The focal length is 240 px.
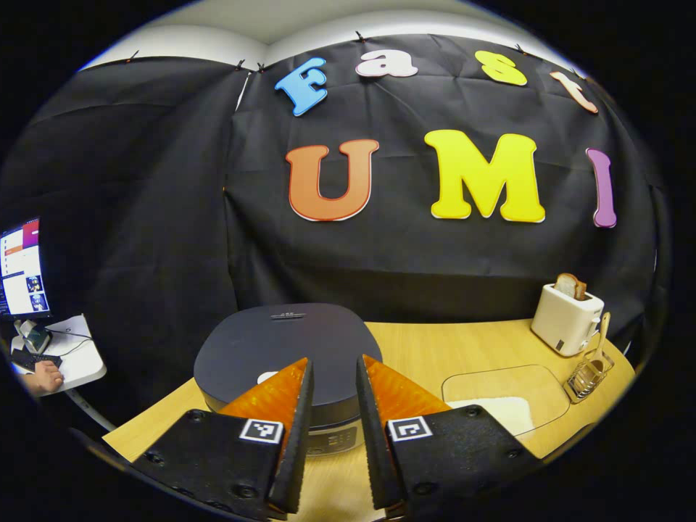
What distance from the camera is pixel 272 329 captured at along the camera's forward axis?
10.30 inches

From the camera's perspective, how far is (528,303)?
1.727 feet

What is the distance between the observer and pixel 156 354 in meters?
0.57

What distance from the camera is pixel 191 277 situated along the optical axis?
0.68 meters

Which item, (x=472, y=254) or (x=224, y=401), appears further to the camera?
(x=472, y=254)

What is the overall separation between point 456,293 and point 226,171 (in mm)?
918

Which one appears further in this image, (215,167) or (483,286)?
(215,167)

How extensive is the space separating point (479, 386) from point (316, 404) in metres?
0.36

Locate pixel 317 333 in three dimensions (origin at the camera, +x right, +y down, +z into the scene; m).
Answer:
(-0.036, 0.096, 0.255)

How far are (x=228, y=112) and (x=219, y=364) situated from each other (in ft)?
3.41

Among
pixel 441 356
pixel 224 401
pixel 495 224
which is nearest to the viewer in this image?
pixel 224 401

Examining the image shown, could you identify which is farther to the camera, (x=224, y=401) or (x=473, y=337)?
(x=473, y=337)

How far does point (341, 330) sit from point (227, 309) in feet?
2.30

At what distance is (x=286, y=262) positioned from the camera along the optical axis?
2.327 feet

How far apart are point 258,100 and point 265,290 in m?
0.90

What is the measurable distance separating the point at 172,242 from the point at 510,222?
1.04 metres

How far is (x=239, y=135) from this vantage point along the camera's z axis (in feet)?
2.32

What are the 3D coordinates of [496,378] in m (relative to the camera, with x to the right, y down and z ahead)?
(0.300, 0.264, 0.331)

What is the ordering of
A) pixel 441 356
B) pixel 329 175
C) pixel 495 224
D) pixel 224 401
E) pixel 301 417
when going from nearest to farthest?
pixel 301 417
pixel 224 401
pixel 441 356
pixel 495 224
pixel 329 175

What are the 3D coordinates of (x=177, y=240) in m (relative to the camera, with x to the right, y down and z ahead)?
(-0.590, -0.083, 0.634)

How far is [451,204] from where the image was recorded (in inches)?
21.28

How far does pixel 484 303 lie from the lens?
0.57 meters

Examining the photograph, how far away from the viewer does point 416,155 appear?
553 mm
